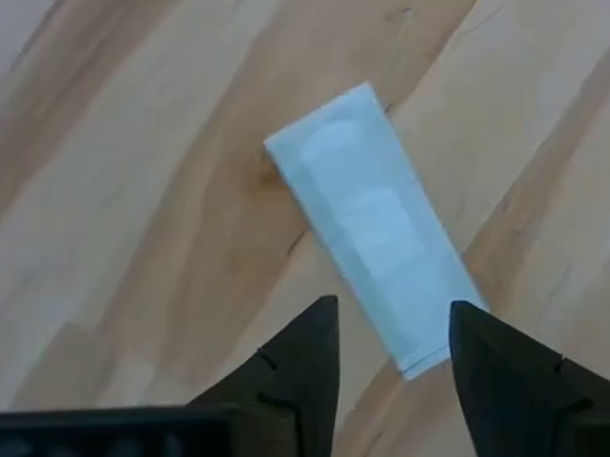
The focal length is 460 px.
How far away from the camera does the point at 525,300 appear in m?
0.144

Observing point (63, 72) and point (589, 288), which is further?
point (589, 288)

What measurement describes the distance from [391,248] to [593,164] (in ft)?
0.238

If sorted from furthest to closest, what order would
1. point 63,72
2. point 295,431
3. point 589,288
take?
1. point 589,288
2. point 63,72
3. point 295,431

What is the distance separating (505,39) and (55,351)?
6.24 inches

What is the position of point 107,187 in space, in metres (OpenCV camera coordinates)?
(-0.053, -0.011, 0.129)

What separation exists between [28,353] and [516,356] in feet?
0.425

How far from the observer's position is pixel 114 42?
0.405 ft

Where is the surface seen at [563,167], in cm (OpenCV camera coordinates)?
(8.3, -2.0, 13.8)

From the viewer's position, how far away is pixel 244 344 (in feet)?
0.458

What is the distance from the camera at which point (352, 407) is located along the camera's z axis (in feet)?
0.479

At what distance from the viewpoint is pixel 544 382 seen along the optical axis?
0.204 feet

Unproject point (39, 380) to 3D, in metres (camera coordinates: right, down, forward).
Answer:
(-0.075, 0.043, 0.137)

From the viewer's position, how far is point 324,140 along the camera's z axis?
0.131 metres

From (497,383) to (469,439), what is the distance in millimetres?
94

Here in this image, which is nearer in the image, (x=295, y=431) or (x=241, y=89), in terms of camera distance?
(x=295, y=431)

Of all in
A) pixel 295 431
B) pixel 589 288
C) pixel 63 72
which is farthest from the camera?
pixel 589 288

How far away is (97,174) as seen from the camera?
0.421 feet

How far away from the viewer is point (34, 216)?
12.9cm

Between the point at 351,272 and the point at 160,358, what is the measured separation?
6.2 centimetres

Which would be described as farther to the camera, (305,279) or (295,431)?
(305,279)

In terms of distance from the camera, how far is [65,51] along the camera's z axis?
0.123 metres

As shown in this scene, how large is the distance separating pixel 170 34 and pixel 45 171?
49mm
